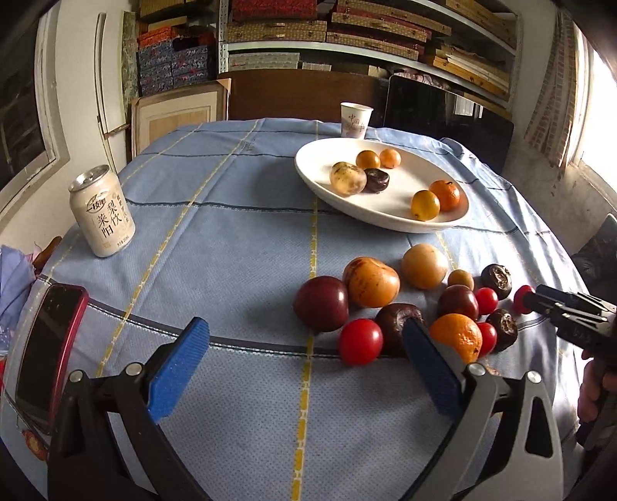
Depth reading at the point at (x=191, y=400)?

12.1cm.

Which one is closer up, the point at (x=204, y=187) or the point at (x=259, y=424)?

The point at (x=259, y=424).

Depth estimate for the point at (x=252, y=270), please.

20.7cm.

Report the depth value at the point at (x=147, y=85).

97.9cm.

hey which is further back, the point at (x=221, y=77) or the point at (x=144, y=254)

The point at (x=221, y=77).

